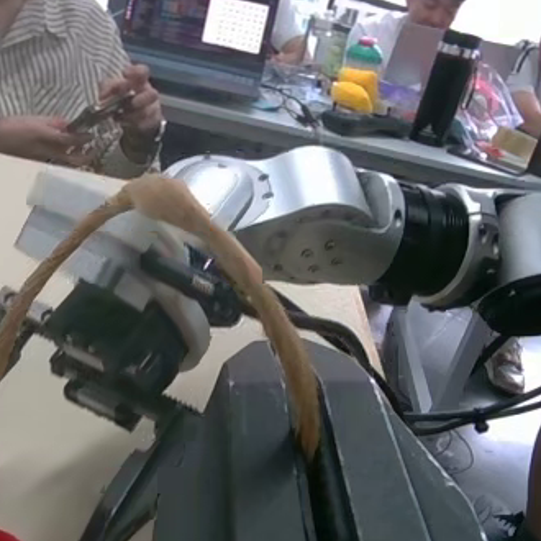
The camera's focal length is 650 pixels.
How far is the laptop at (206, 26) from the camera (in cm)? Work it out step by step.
True size ≈ 27.4 cm
Opposite edges: (127, 12), (268, 38)
Apparent size = √((268 - 127)² + (38 - 12)²) = 143 px
Depth = focal length · true size / apparent size = 650 · 27.4 / 143 = 124.5 cm
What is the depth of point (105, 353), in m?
0.247
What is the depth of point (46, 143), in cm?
92.7
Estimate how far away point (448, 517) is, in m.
0.062
